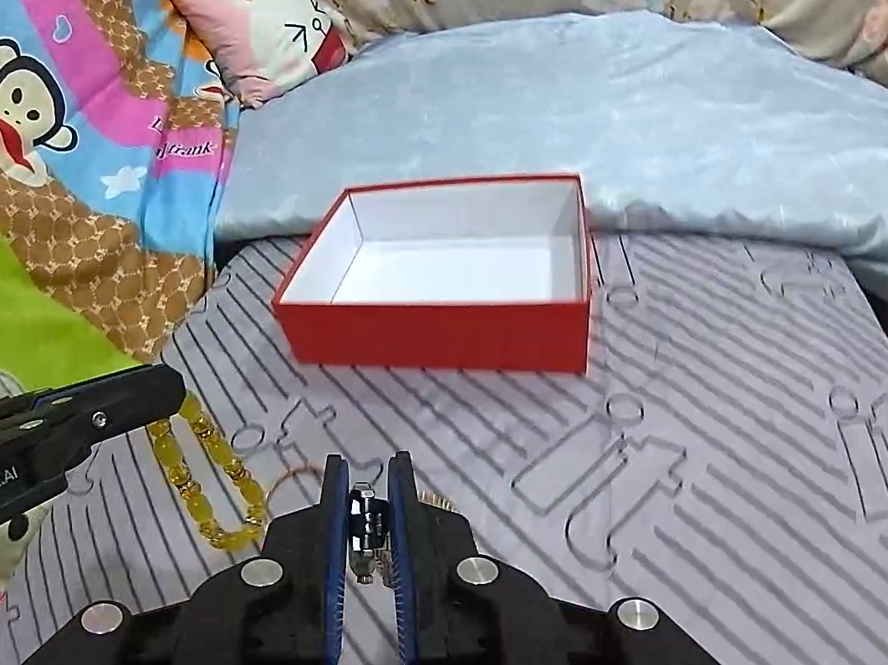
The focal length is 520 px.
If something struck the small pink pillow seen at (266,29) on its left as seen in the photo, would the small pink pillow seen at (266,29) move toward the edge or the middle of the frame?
The middle
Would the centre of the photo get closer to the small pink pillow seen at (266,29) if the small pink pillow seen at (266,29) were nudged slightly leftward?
No
